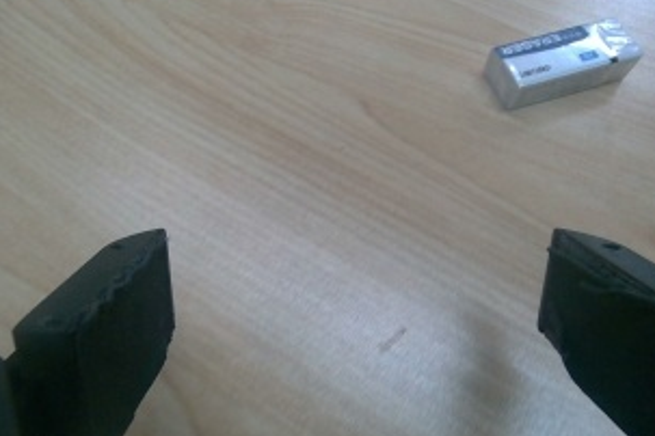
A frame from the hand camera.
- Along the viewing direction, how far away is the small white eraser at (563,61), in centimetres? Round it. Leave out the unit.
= 14
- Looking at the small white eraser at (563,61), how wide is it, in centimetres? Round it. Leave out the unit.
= 2
